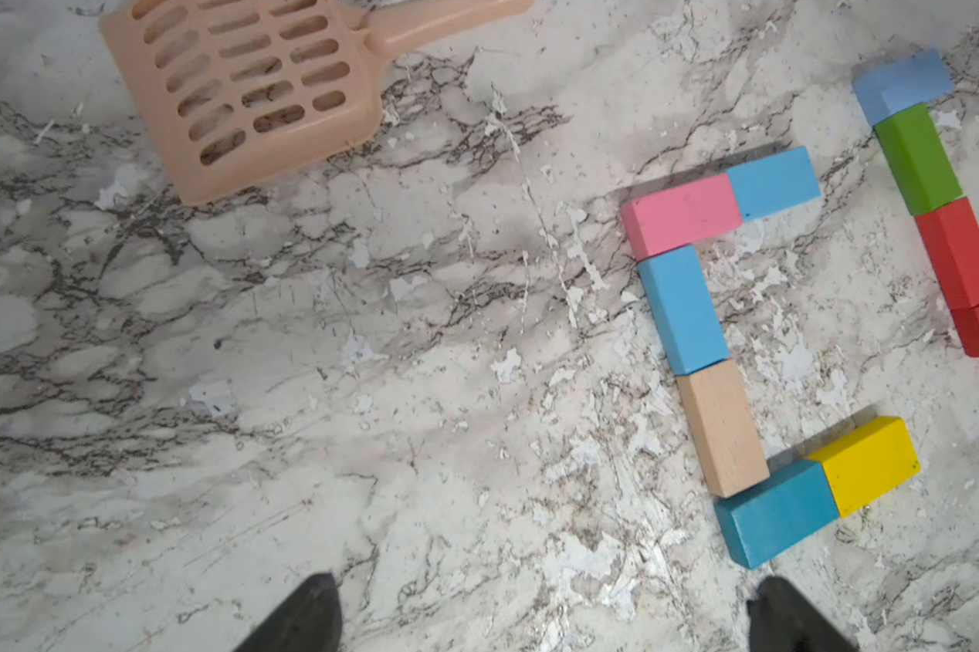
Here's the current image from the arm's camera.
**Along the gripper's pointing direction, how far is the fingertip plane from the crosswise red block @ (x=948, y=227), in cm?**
24 centimeters

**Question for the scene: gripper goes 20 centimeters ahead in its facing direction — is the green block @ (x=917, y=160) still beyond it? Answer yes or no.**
Yes

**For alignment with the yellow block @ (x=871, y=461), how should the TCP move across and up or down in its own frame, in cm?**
18 centimeters to the right; 11 centimeters down

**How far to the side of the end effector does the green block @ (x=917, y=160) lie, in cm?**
23 centimeters to the right

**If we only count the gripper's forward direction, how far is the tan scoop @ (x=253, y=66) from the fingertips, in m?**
0.18 meters

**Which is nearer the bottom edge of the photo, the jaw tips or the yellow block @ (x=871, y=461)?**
The jaw tips

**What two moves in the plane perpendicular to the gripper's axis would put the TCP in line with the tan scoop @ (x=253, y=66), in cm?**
12 centimeters to the left; 7 centimeters up

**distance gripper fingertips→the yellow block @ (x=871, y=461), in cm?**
26 centimeters

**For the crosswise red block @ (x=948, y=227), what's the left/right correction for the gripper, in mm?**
251 millimeters to the right

